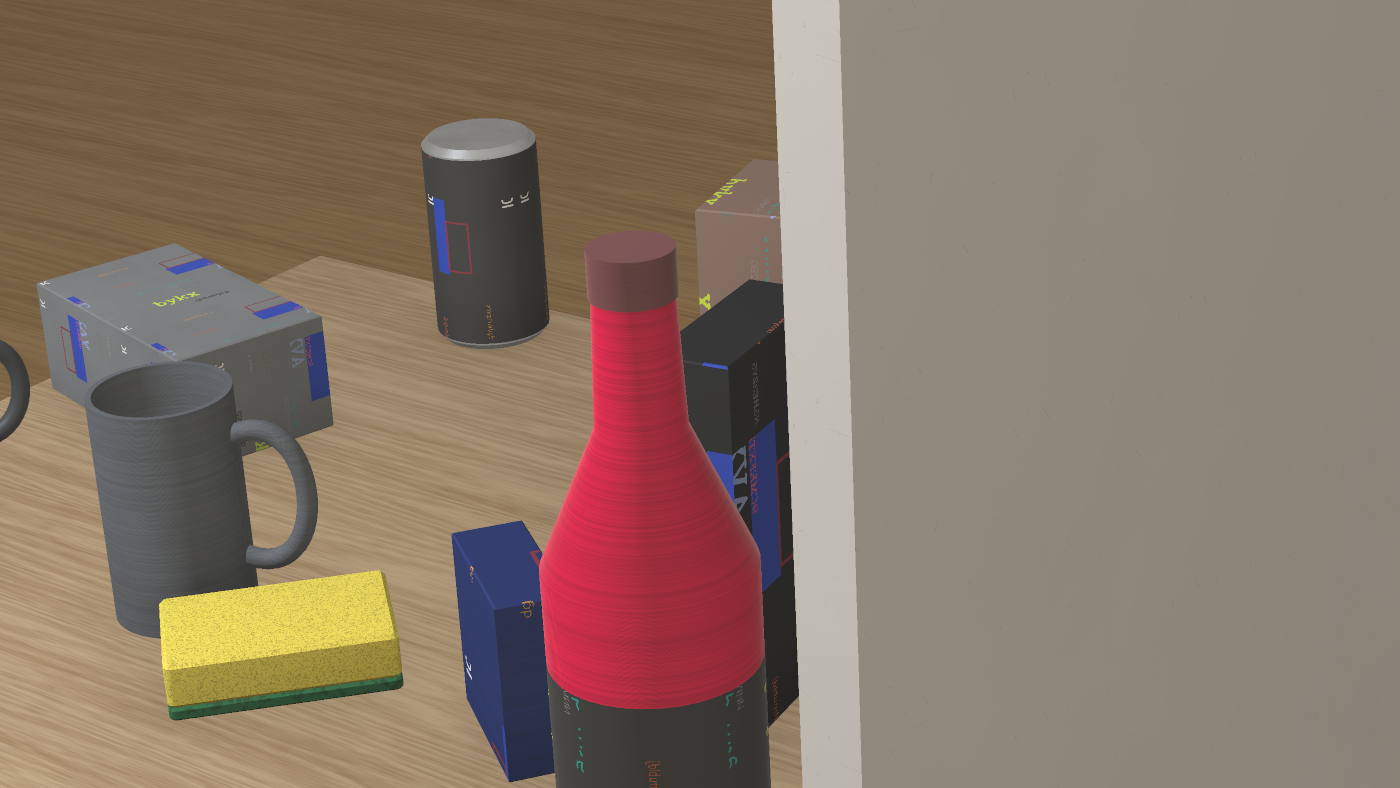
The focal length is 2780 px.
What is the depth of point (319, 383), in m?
1.516
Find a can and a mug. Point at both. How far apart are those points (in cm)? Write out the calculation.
Can: pixel (486, 232), depth ≈ 158.8 cm
Mug: pixel (182, 487), depth ≈ 128.2 cm
Offset in the image plane ≈ 17.9 cm
Depth offset = 158.8 − 128.2 = 30.6 cm
Total distance = √(offset in the image plane² + depth offset²) = √(17.9² + 30.6²) = 35.5 cm
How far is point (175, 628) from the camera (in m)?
1.261
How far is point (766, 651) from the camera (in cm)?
119.4
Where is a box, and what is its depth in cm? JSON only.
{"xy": [505, 644], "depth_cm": 115.2}
